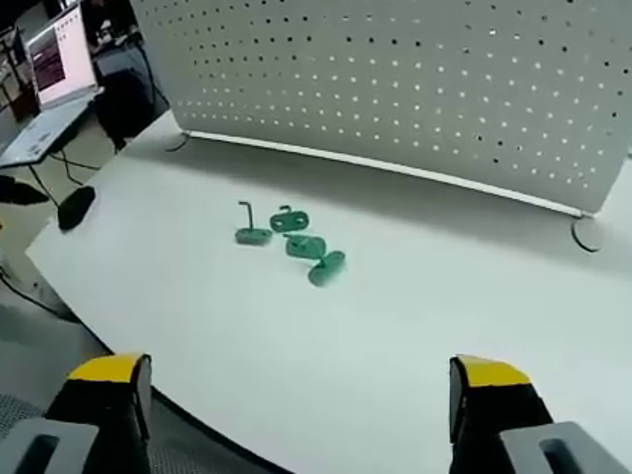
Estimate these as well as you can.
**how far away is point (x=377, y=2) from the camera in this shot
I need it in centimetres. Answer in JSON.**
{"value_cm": 25.7}

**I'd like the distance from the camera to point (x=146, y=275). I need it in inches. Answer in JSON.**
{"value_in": 14.3}

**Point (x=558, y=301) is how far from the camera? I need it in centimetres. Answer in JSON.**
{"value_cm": 26.4}

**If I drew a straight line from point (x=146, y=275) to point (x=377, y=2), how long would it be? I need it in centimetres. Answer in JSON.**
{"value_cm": 41.4}

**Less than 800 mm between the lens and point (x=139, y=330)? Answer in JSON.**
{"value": true}

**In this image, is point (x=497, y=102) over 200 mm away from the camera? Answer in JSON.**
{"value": true}

